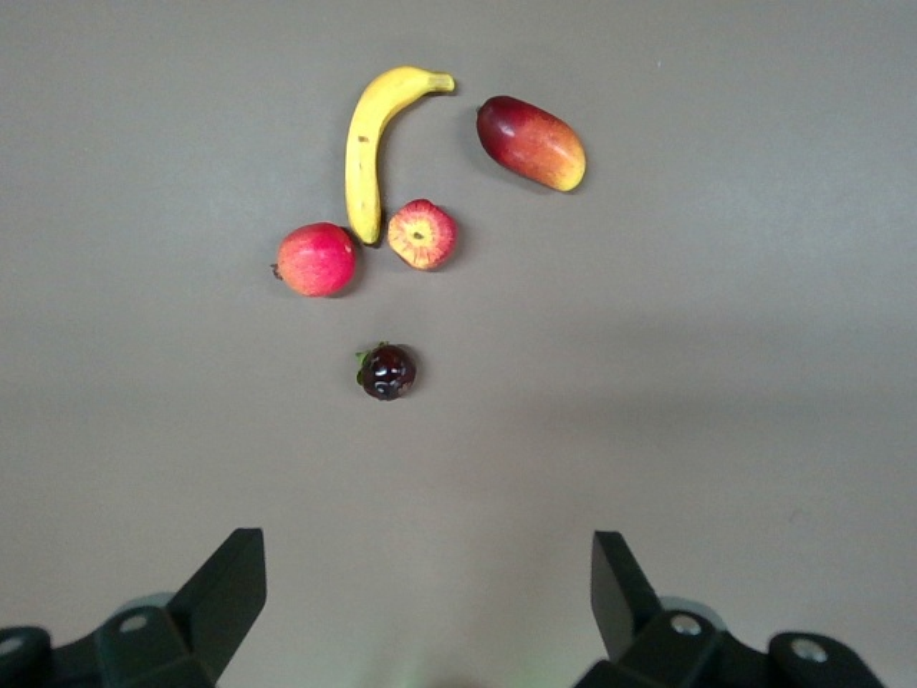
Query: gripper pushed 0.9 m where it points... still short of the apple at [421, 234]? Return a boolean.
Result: False
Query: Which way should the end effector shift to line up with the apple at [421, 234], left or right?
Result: Left
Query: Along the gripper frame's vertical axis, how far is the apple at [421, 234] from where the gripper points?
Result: 0.142 m up
